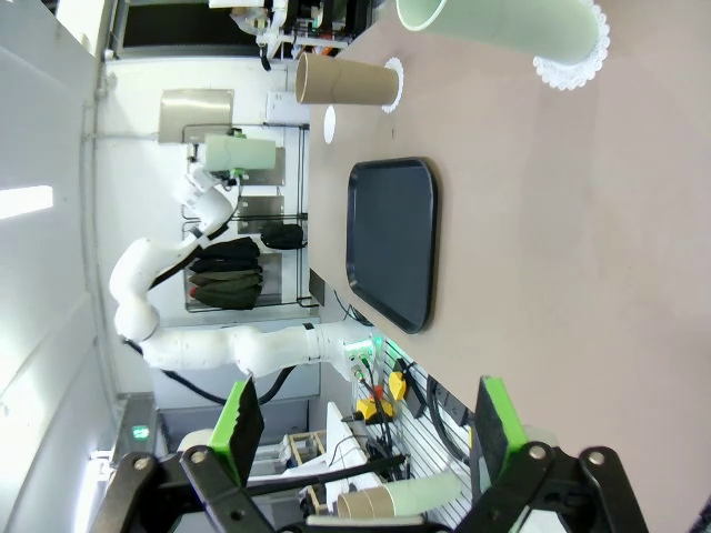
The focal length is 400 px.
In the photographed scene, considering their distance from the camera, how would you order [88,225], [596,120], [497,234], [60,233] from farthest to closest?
[88,225]
[60,233]
[497,234]
[596,120]

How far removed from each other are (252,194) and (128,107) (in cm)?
177.0

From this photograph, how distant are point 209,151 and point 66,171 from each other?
10.592ft

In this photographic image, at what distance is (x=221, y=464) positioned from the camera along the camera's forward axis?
0.099 m

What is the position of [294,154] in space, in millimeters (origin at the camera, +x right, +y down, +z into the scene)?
(-697, -1422, 4332)

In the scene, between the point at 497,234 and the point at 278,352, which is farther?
the point at 278,352

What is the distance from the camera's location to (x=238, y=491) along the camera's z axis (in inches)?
3.50

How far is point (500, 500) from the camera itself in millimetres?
80

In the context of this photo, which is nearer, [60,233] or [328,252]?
[328,252]

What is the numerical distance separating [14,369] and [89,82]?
292.4 cm

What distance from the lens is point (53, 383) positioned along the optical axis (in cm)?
247.5

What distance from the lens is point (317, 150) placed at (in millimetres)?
1086

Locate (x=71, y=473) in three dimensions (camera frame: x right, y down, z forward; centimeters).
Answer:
(-241.1, 162.2, 250.5)

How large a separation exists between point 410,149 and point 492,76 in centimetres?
21.0

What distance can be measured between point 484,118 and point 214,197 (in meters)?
0.831

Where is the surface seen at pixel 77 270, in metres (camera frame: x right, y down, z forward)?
(-2.777, -0.112, 3.322)

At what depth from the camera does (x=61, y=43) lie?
224.9 centimetres

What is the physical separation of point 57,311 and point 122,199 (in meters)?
1.538

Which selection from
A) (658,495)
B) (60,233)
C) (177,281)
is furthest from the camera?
(177,281)

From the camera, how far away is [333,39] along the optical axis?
2.825 metres

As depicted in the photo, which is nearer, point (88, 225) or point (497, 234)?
point (497, 234)

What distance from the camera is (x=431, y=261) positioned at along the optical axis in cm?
54.3

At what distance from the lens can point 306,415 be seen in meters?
5.126
